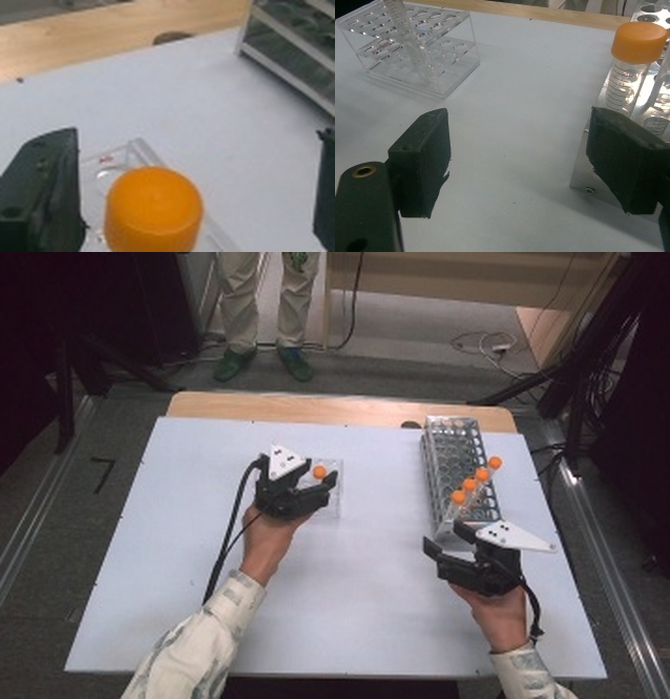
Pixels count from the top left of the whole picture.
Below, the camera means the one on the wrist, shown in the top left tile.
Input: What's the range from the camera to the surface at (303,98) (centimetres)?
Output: The camera is 36.9 centimetres from the surface at (303,98).
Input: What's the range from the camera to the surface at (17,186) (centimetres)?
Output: The camera is 8.1 centimetres from the surface at (17,186).
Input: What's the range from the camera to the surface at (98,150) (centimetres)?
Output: The camera is 29.6 centimetres from the surface at (98,150).
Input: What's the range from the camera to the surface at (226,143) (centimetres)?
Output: The camera is 31.9 centimetres from the surface at (226,143).
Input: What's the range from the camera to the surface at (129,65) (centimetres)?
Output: The camera is 36.8 centimetres from the surface at (129,65).
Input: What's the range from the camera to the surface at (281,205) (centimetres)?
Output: The camera is 28.4 centimetres from the surface at (281,205).
